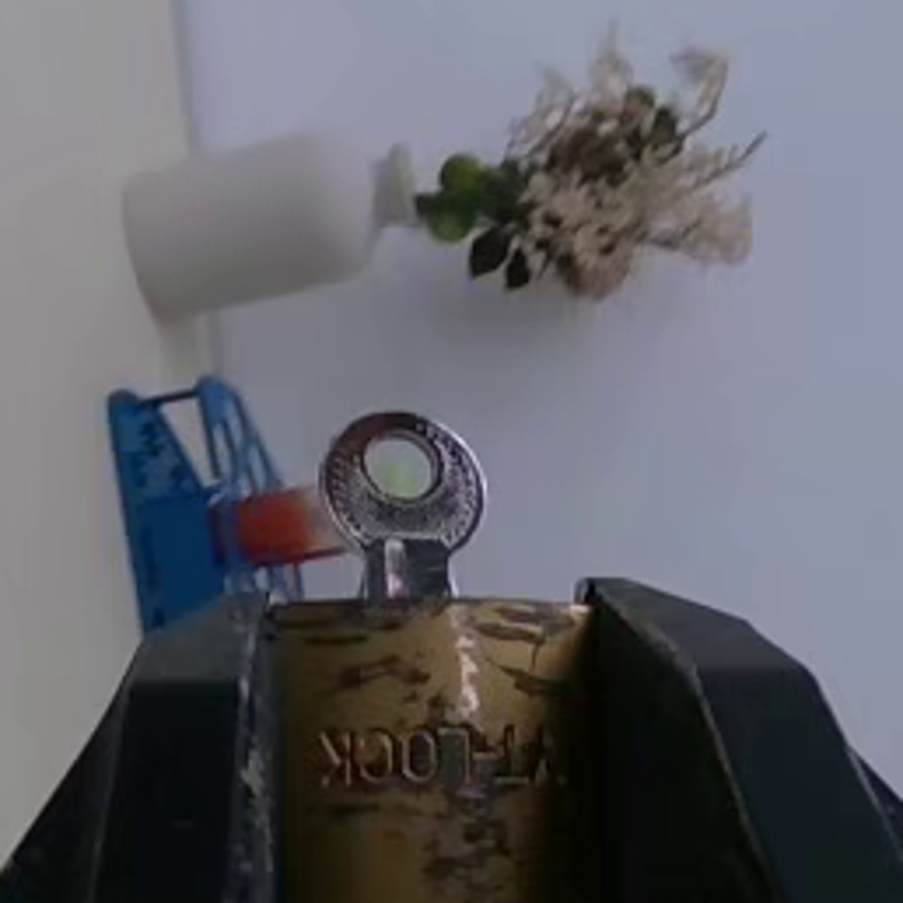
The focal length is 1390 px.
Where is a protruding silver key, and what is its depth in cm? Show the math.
Pixel: (400, 526)
Edge pixels: (327, 505), (481, 505)
Size in the image = 481 − 327 = 154 px
True size ≈ 1.2 cm
Distance = focal length × true size ÷ size in the image = 1390 × 1.2 ÷ 154 = 10.8 cm
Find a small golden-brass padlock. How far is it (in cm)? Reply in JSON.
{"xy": [439, 820], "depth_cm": 9.2}
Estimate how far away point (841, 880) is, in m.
0.066
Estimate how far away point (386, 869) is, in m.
0.091
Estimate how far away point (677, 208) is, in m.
0.633
